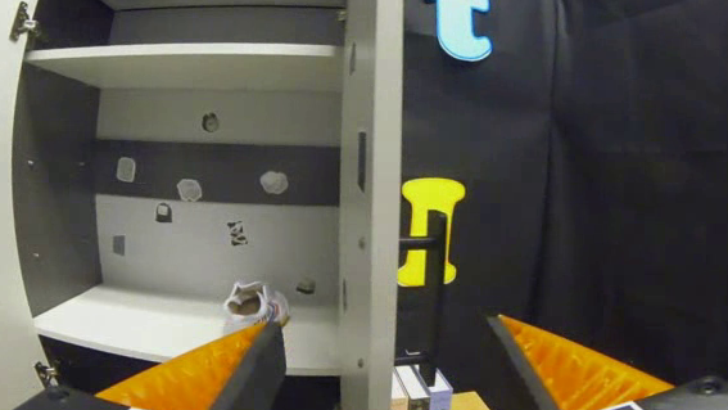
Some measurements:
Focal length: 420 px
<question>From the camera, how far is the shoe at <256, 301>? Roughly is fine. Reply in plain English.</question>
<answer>The photo places the shoe at <256, 301> at a depth of 61 centimetres.</answer>
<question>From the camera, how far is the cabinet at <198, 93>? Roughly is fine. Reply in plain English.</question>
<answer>The photo places the cabinet at <198, 93> at a depth of 72 centimetres.</answer>
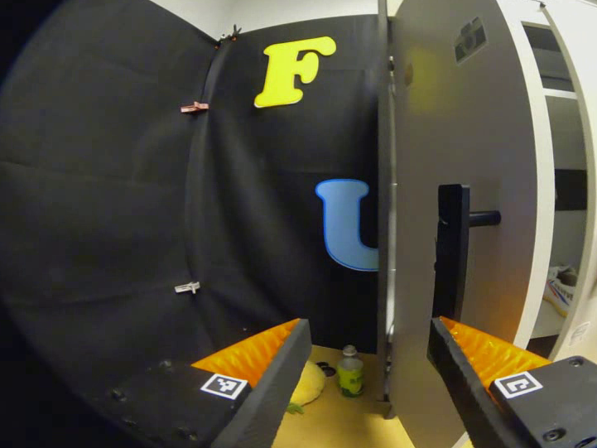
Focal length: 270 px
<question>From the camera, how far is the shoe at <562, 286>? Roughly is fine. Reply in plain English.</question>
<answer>The photo places the shoe at <562, 286> at a depth of 28 centimetres.</answer>
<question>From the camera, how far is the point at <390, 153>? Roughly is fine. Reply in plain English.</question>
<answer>The photo places the point at <390, 153> at a depth of 34 centimetres.</answer>
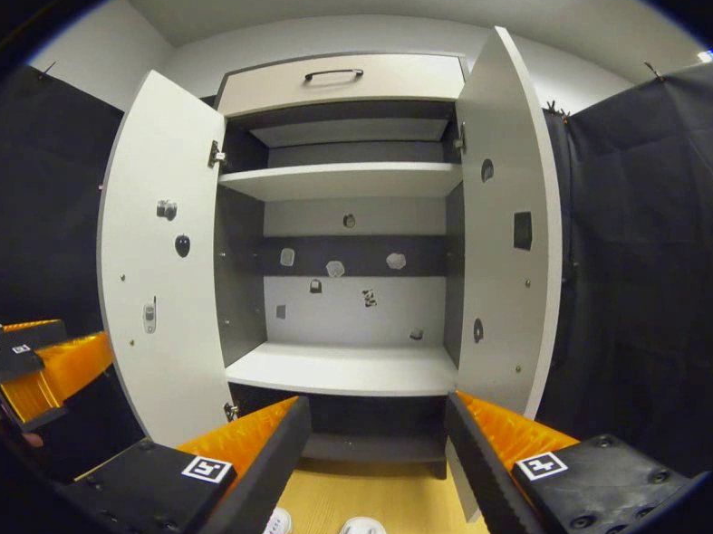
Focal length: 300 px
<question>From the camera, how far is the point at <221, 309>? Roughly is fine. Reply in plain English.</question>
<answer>The photo places the point at <221, 309> at a depth of 55 centimetres.</answer>
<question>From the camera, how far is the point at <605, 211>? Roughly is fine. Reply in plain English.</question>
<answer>The photo places the point at <605, 211> at a depth of 79 centimetres.</answer>
